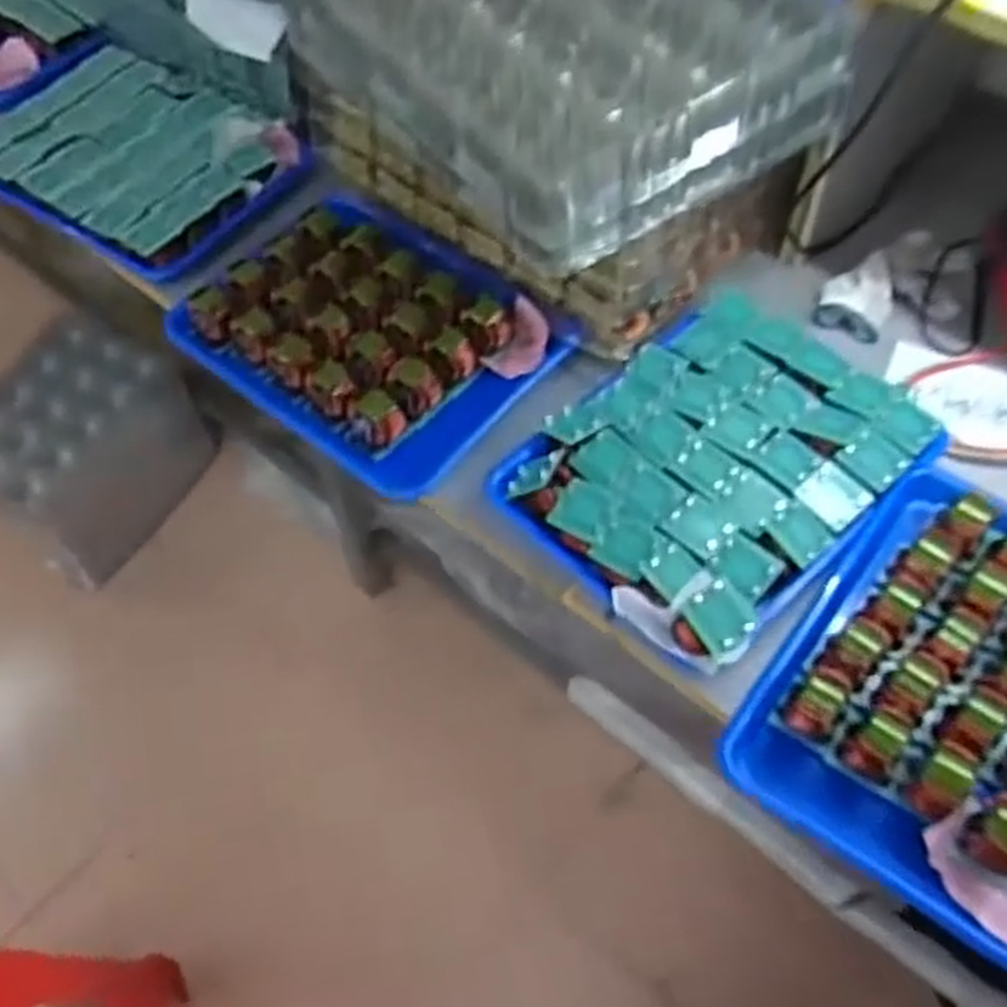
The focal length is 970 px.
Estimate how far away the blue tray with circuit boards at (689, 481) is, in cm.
80.3
